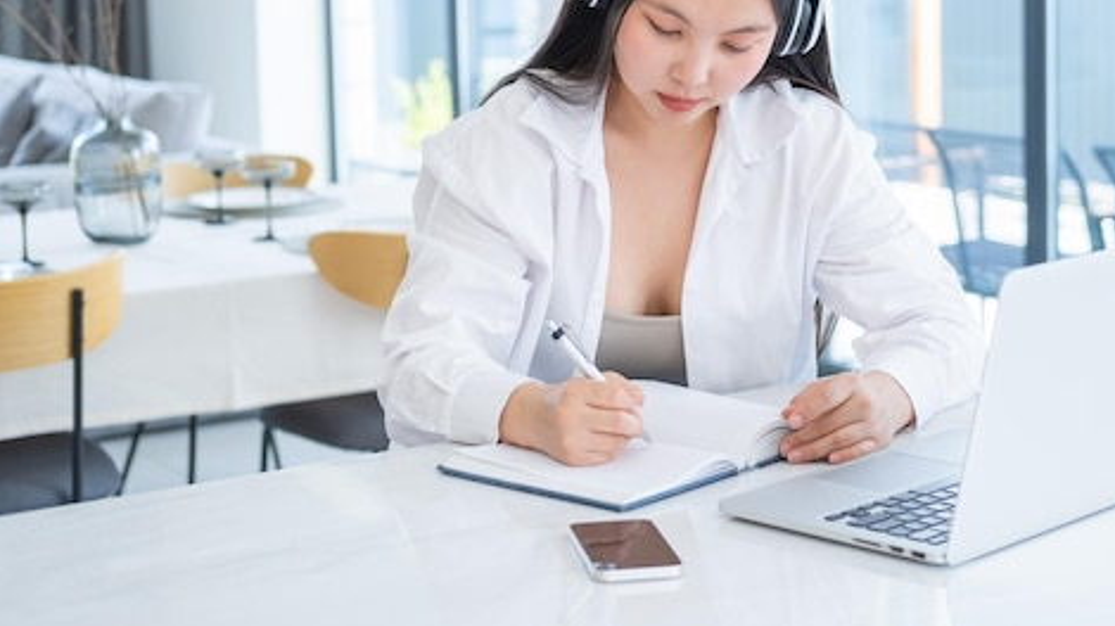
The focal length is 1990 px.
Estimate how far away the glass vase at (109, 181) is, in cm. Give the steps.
Edges: (117, 119), (117, 244)
Actual size: about 23.7 cm
Apparent size = 244 - 119 = 125 px
Distance = focal length * actual size / apparent size = 1990 * 23.7 / 125 = 377.3 cm
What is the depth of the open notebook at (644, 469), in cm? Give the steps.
Edges: (439, 469), (786, 428)
Actual size: about 30.6 cm
Apparent size = sqrt((786 - 439)^2 + (469 - 428)^2) = 349 px
Distance = focal length * actual size / apparent size = 1990 * 30.6 / 349 = 174.5 cm
